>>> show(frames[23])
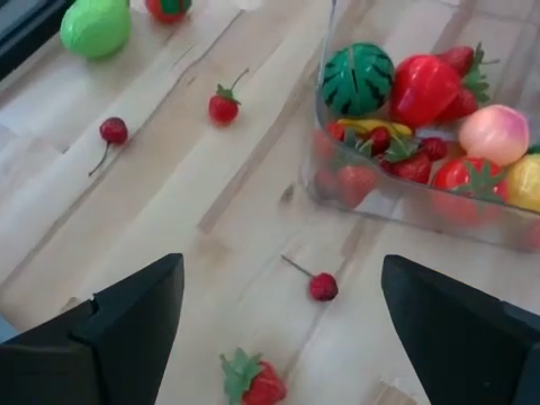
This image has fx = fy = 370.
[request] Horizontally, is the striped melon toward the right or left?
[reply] Right
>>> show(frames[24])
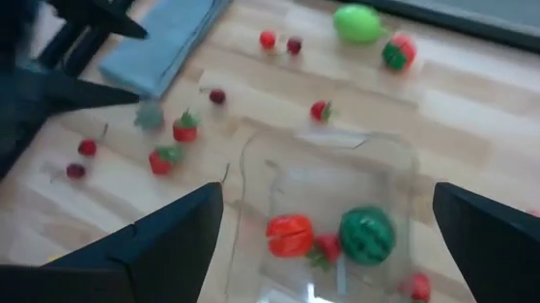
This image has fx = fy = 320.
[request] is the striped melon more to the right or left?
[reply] Right
